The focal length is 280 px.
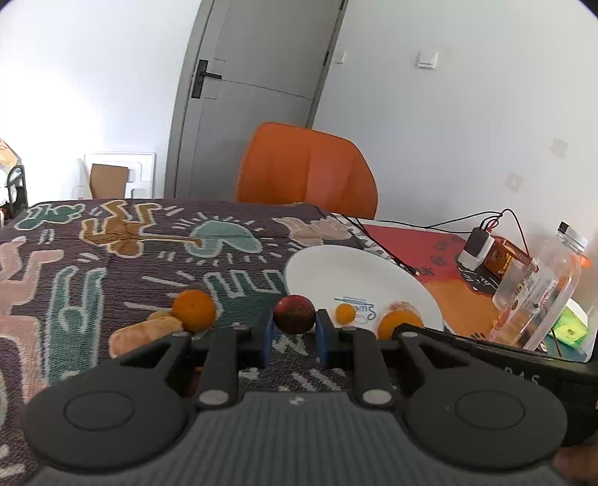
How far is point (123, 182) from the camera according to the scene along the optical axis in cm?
136.2

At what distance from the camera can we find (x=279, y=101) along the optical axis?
156.0 centimetres

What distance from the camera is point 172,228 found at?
385 millimetres

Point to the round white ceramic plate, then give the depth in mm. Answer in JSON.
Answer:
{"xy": [348, 269], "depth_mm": 388}

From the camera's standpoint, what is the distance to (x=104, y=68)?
1.006m

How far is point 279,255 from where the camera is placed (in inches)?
16.03

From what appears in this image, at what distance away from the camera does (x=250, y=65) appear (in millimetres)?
1362

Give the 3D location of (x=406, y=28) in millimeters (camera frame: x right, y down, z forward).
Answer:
(526, -1055, 935)

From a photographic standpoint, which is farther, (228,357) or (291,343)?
(291,343)

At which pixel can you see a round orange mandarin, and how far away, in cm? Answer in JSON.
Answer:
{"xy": [194, 310], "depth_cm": 23.7}

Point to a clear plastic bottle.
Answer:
(538, 292)

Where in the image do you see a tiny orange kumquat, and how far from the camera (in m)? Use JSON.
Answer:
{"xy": [345, 313], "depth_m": 0.303}

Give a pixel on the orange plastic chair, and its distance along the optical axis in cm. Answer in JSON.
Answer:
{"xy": [307, 168], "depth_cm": 85.3}

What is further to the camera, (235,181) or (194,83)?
(235,181)

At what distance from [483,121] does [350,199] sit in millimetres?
569

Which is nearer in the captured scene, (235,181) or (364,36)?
(364,36)

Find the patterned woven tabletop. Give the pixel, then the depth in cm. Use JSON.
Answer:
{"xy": [112, 262], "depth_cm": 28.6}

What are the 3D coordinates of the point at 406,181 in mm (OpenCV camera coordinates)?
(462, -287, 1071)

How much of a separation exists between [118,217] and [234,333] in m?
0.391

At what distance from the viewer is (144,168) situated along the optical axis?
1410mm

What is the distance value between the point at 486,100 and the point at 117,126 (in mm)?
1772

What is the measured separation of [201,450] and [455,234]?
0.954m

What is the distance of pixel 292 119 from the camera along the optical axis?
165.8cm
